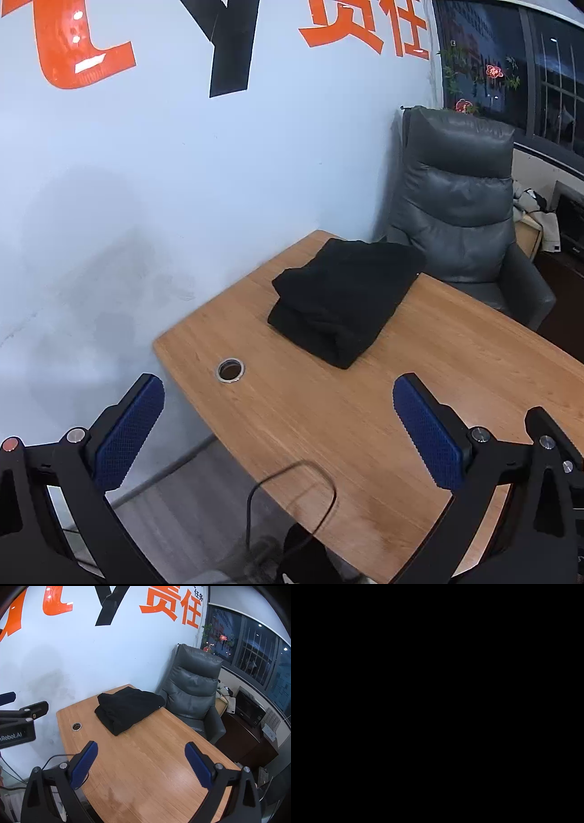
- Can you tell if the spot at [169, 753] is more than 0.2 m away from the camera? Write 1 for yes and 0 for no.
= 1
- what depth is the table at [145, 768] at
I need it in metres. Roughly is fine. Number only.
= 0.45
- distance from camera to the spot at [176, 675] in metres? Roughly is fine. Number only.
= 1.08
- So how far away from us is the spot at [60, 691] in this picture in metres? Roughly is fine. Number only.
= 0.64
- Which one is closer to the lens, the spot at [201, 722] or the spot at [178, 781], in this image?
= spot at [178, 781]
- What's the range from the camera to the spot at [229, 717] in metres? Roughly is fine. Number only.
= 1.06
